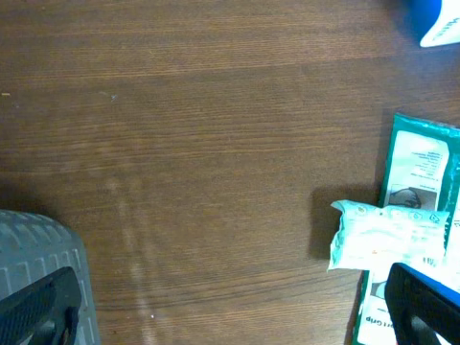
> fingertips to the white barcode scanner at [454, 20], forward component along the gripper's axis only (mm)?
308 mm.
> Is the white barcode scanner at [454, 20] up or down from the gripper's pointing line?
Up.
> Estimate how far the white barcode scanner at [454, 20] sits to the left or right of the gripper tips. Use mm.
Right 242 mm.
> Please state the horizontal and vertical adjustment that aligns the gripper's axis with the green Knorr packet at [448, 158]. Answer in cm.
Right 24.6 cm / down 6.9 cm.
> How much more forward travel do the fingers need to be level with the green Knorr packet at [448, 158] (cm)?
25.7 cm.
